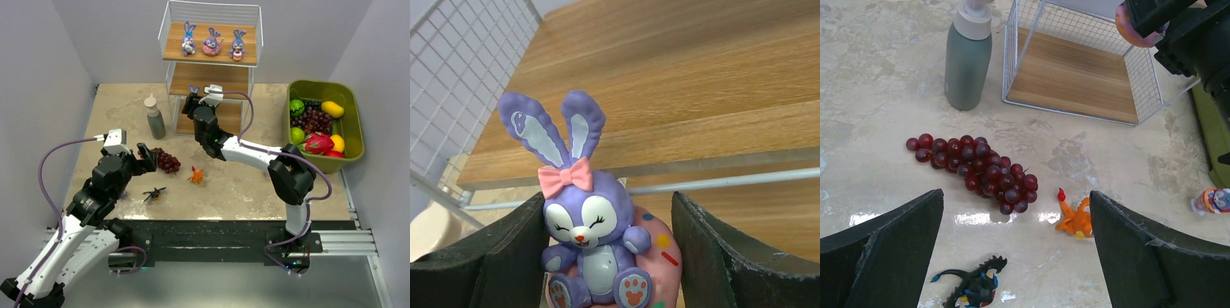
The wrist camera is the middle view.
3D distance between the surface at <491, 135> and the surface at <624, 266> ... 12.6 centimeters
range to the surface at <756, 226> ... 32.6 centimeters
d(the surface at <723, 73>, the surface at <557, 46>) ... 13.9 centimeters
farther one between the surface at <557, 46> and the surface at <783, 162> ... the surface at <557, 46>
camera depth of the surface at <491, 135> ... 19.5 centimeters
